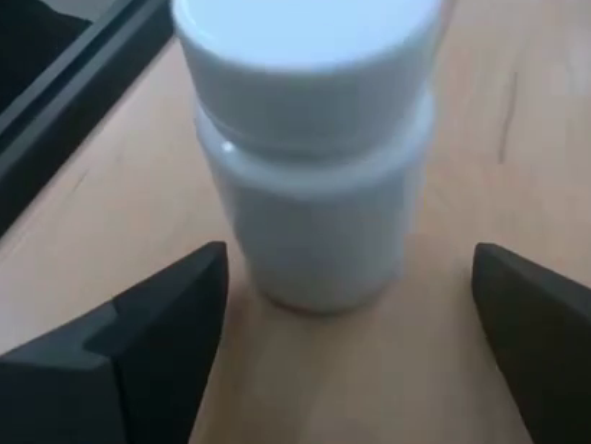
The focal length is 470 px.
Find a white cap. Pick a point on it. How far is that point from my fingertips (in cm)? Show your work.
Where the fingertips would meet: at (355, 272), depth ≈ 10.9 cm
White cap: at (306, 7), depth ≈ 6.0 cm
Forward = object depth - fingertip depth = 6.0 - 10.9 = -4.9 cm
Right of the fingertips ≈ -1.1 cm
Down from the fingertips ≈ -4.2 cm
Straight-line distance = √(forward² + right² + down²) = √((-4.9)² + (-1.1)² + (-4.2)²) = 6.5 cm
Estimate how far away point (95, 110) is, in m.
0.15
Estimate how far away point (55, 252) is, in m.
0.13
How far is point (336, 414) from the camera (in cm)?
9.8
